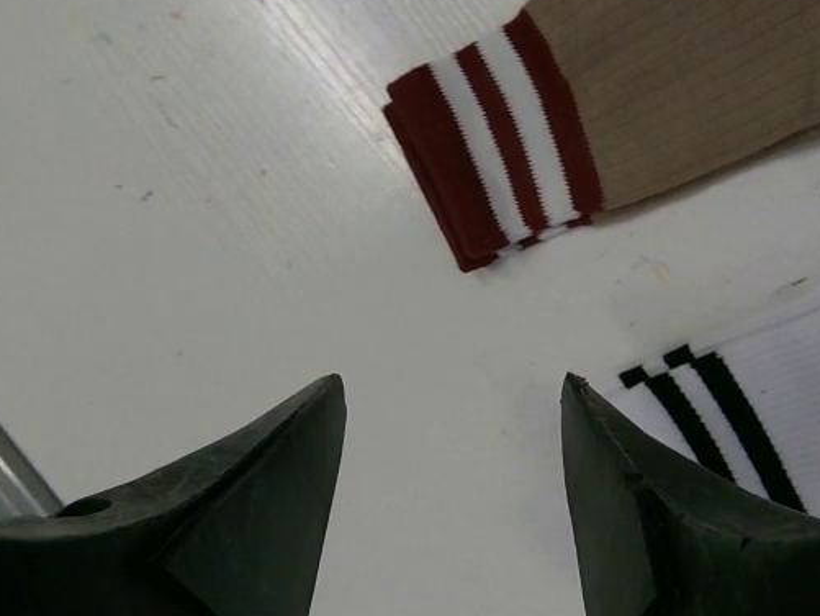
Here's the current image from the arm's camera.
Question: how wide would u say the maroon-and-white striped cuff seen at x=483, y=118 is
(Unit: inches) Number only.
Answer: 2.4

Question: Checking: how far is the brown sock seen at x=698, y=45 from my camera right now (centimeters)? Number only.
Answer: 20.4

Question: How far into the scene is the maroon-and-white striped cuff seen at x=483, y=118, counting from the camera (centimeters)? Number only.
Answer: 22.7

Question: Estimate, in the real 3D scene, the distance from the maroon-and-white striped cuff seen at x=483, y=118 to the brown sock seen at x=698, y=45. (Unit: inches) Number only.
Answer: 2.9

